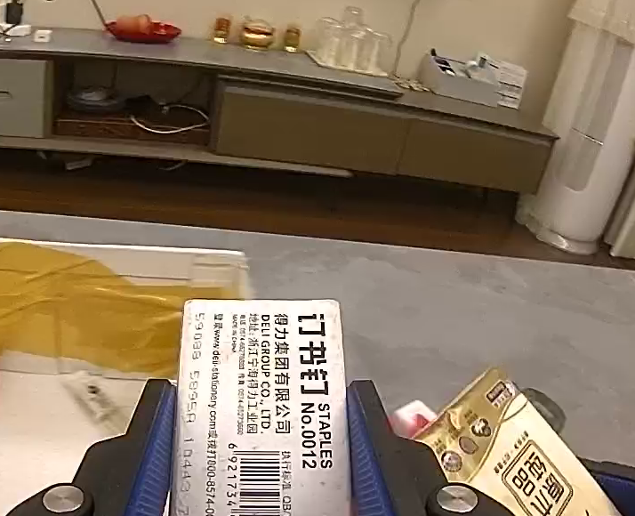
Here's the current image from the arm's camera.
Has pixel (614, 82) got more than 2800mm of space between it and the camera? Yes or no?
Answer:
No.
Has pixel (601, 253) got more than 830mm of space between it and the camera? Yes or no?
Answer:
Yes.
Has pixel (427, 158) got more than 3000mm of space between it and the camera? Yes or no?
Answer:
No.
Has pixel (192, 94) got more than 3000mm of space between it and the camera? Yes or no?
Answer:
No.
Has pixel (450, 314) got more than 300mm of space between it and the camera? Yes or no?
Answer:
Yes.
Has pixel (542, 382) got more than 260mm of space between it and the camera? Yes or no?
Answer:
Yes.
